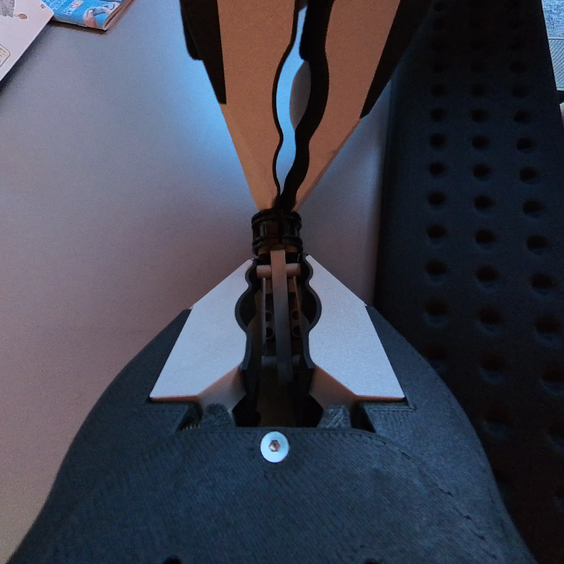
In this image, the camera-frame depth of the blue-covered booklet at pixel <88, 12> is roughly 10 in.
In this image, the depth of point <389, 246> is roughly 5 in.
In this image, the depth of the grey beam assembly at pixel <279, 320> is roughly 5 in.
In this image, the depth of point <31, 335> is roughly 6 in.
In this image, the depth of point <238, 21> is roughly 3 in.
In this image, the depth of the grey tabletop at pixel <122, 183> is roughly 7 in.
